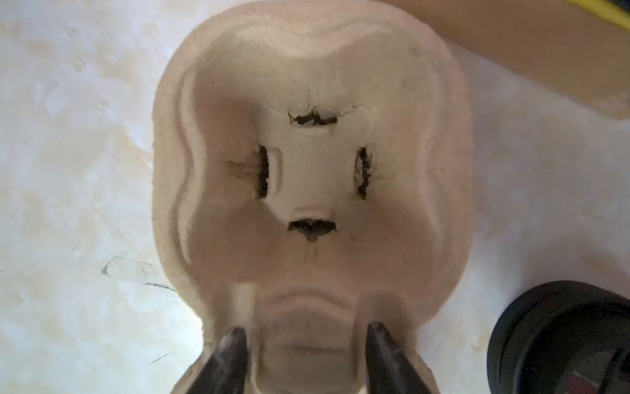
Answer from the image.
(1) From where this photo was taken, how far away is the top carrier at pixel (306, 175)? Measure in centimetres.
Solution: 13.9
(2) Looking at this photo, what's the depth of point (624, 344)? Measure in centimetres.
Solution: 14.3
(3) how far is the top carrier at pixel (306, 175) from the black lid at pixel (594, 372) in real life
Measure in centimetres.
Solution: 15.5
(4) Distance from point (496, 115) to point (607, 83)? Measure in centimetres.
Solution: 4.6
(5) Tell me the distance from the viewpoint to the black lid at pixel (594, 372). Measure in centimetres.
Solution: 14.6
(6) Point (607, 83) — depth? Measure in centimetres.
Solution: 14.1
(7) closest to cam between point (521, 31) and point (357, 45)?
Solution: point (357, 45)
